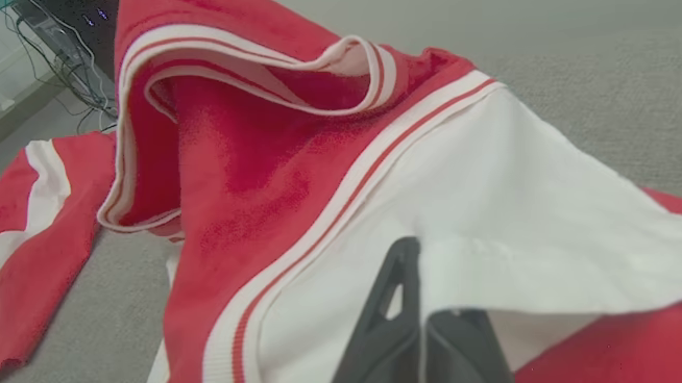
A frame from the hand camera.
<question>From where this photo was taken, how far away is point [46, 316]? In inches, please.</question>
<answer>11.8 in</answer>
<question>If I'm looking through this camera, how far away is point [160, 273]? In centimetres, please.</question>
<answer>27.5 cm</answer>
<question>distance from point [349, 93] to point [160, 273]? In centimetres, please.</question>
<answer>15.4 cm</answer>
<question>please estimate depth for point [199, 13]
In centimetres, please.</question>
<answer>18.5 cm</answer>
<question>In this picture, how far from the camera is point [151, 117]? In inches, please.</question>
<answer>7.5 in</answer>
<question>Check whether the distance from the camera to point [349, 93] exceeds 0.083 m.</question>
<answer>Yes</answer>
